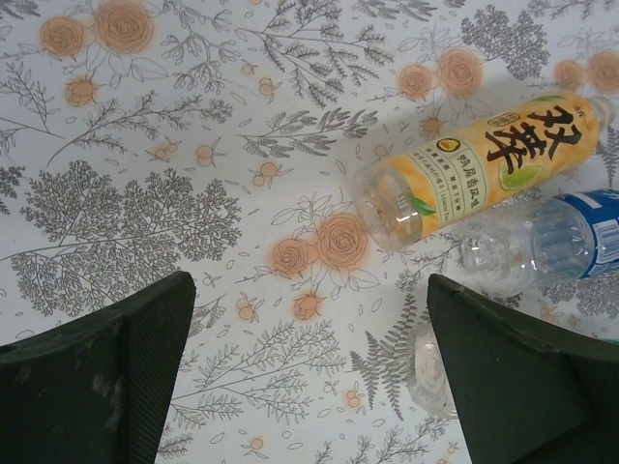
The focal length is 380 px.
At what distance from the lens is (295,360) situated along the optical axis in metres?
0.286

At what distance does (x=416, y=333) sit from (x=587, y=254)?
0.134 m

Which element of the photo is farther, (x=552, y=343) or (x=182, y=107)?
(x=182, y=107)

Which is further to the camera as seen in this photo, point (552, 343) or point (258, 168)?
point (258, 168)

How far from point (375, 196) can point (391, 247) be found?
0.154 ft

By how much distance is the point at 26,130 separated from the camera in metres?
0.255

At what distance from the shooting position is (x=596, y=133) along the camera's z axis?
0.266 metres

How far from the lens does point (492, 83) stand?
319mm

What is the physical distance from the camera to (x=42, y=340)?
7.9cm

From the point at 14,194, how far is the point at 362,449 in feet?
1.025

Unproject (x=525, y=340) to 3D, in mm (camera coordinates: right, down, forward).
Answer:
(48, 24, 82)

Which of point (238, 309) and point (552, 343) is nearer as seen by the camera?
point (552, 343)

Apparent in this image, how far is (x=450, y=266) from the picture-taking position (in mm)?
309

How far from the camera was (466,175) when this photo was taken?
245 millimetres

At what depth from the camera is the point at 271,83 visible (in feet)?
0.936

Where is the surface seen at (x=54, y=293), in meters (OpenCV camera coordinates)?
(-0.172, 0.041, 0.257)

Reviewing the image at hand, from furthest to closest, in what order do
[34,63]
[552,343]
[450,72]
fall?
1. [450,72]
2. [34,63]
3. [552,343]

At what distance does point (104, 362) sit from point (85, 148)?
0.743ft

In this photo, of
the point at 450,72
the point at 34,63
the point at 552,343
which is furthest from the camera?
the point at 450,72

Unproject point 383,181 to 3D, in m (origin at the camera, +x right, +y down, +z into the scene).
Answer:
(0.049, -0.033, 0.242)

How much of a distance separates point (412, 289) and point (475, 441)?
201mm

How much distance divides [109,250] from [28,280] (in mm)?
55

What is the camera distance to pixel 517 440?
8.4 cm
